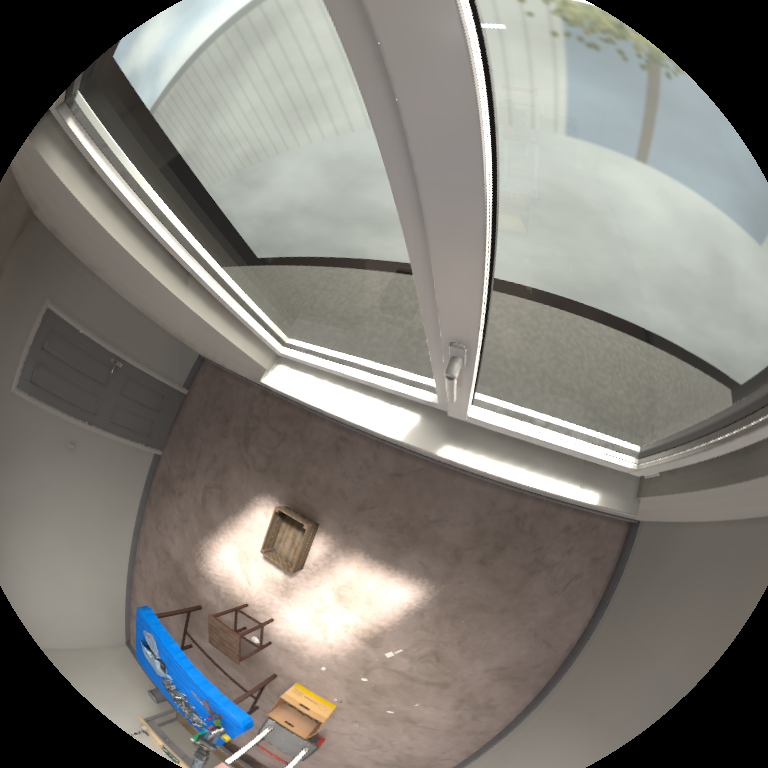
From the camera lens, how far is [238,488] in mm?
1869

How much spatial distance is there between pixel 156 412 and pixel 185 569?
69.20 inches

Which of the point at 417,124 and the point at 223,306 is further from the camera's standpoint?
the point at 223,306

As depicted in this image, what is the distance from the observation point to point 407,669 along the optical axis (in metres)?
1.010

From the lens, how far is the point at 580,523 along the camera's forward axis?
1.176 m

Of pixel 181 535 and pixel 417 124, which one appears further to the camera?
pixel 181 535

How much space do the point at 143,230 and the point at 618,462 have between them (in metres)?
1.521

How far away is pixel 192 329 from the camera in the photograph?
105.5cm

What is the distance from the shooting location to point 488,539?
4.335 feet

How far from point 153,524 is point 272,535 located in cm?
207.2

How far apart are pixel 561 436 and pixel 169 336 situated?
129.58 inches

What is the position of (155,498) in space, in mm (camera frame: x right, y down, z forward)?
(-2742, 1374, 2069)

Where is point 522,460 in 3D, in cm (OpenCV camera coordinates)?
(42.8, 23.6, 70.6)

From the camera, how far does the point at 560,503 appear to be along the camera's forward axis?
48.92 inches

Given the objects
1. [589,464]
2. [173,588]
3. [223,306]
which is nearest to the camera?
[589,464]

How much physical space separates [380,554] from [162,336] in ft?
9.559

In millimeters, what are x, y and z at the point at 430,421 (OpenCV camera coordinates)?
(151, 122, 834)

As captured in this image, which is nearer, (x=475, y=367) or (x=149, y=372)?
(x=475, y=367)

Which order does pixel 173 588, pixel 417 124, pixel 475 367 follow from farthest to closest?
1. pixel 173 588
2. pixel 475 367
3. pixel 417 124

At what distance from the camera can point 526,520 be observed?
1302mm

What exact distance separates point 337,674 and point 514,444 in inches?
84.63

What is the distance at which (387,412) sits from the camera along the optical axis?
883mm

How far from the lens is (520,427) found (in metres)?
0.658
